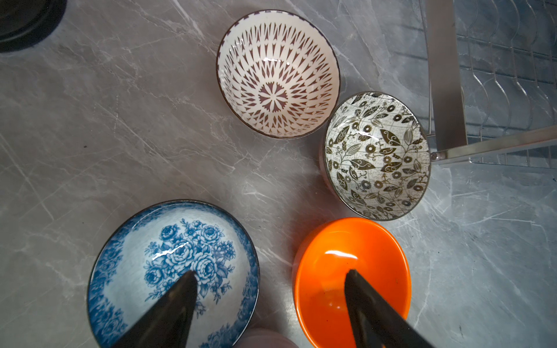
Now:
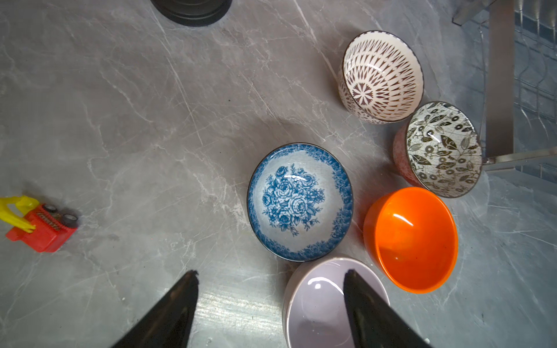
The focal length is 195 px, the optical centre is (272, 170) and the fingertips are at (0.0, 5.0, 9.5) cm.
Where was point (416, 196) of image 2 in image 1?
[350, 227]
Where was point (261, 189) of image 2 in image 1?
[141, 266]
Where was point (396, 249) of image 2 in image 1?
[338, 292]
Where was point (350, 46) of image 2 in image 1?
[226, 40]
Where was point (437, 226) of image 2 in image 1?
[383, 259]
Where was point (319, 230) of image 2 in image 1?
[229, 301]
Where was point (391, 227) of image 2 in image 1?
[327, 268]
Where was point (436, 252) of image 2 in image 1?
[387, 289]
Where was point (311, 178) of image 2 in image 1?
[214, 230]
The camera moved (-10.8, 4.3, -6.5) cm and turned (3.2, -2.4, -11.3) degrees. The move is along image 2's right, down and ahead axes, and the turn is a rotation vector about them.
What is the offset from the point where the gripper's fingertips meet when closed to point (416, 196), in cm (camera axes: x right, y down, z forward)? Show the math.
Match in image 1: (350, 227)
Lens distortion: small
Corrected for the turn = (350, 227) rotated by (-3.2, 2.4, 11.3) degrees = (347, 256)
Parallax in x = 347 - 416 = -69 px
Pixels from centre = 347 - 272 = 75 px
Depth = (focal length · move right - pixels from centre · move ahead) / parallax = (195 · (-10.8) - 75 · (-6.5)) / (-69) = (-2106 - (-487.5)) / (-69) = -1618.5 / (-69) = 23.5 cm
Right of the camera ≈ 17.4 cm
Down from the camera ≈ 2.9 cm
Offset = (right, down, depth) - fingertips = (17.4, 2.9, 23.5) - (0.0, 5.0, 9.5) = (17.4, -2.1, 14.0) cm
Would the fingertips close on that exact spot? no
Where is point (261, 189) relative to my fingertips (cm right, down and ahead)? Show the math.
Match in image 1: (141, 266)
Lens distortion: small
Corrected for the turn = (141, 266) rotated by (-3.2, 2.4, 11.3) degrees = (132, 250)
Parallax in x = 132 - 261 = -129 px
Pixels from centre = 132 - 272 = -140 px
Depth = (focal length · move right - pixels from centre · move ahead) / parallax = (195 · (-10.8) - (-140) · (-6.5)) / (-129) = (-2106 - 910) / (-129) = -3016 / (-129) = 23.4 cm
Right of the camera ≈ -1.3 cm
Down from the camera ≈ 2.1 cm
Offset = (right, down, depth) - fingertips = (-1.3, 2.1, 23.4) - (0.0, 5.0, 9.5) = (-1.3, -2.9, 13.9) cm
Would the fingertips close on that exact spot? no
